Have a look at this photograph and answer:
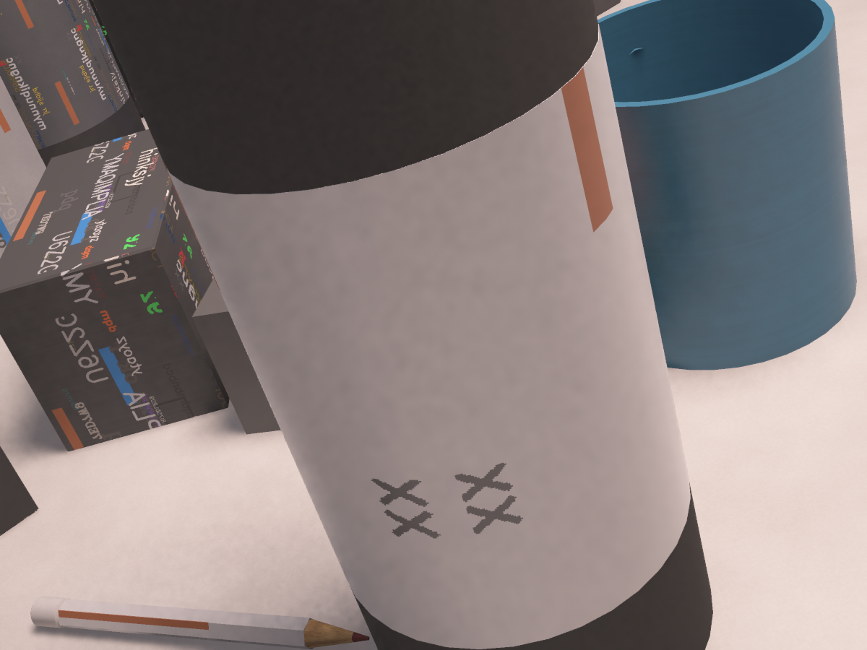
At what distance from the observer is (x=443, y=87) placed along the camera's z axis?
0.181 m

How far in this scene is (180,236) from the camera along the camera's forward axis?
1.407 ft

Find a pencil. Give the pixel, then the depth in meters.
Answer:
(190, 623), 0.327 meters

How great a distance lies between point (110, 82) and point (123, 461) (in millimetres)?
290

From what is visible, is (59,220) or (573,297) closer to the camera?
(573,297)

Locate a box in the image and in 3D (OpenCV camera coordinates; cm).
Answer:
[108,297], at (-11.4, -1.0, 40.0)

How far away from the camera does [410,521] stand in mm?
230

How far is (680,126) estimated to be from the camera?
0.324 metres

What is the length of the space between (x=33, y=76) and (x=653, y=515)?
1.538 ft

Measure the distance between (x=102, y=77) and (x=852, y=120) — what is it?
0.390 meters

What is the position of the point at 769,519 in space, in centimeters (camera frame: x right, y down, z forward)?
(9.2, 5.3, 31.1)

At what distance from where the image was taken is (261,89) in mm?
180

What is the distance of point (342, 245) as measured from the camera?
19.4 centimetres

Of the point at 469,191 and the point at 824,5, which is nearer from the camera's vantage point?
the point at 469,191

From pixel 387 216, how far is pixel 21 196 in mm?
432

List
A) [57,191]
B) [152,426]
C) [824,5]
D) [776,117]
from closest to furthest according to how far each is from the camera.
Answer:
[776,117], [824,5], [152,426], [57,191]

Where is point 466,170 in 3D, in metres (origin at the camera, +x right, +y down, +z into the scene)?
(0.005, -0.026, 0.189)

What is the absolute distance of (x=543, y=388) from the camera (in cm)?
21.4

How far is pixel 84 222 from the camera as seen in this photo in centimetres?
42.6
